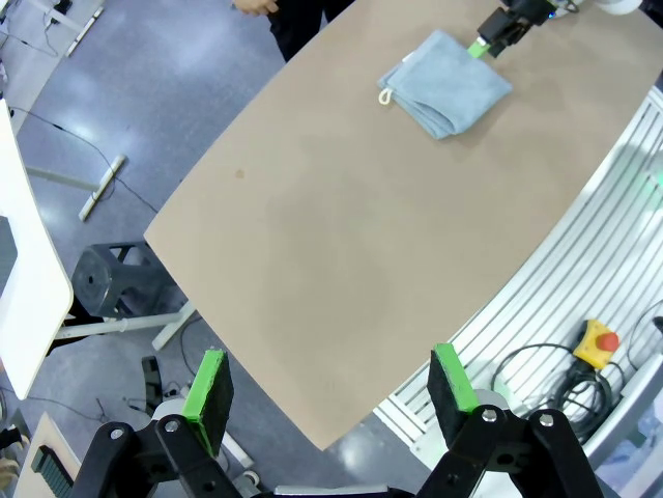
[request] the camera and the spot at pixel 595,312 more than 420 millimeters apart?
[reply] Yes
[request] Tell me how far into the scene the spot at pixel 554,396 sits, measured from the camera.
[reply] 633 millimeters
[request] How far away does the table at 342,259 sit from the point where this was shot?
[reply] 657 millimeters
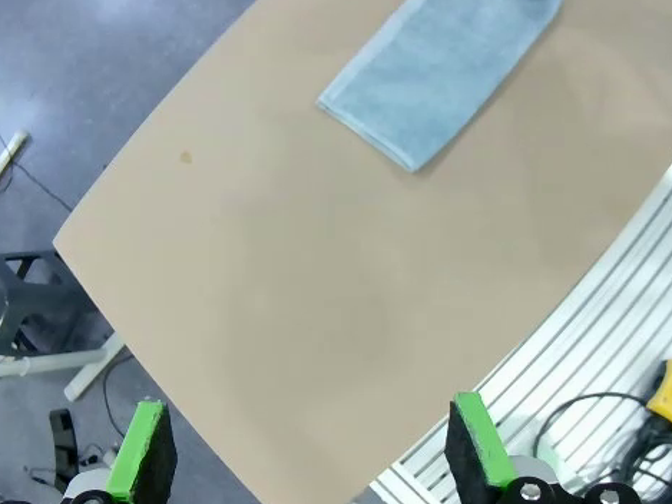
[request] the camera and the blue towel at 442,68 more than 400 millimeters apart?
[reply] Yes
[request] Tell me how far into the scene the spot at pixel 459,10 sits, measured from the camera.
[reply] 652 millimeters
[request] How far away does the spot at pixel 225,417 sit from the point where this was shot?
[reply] 666 millimeters
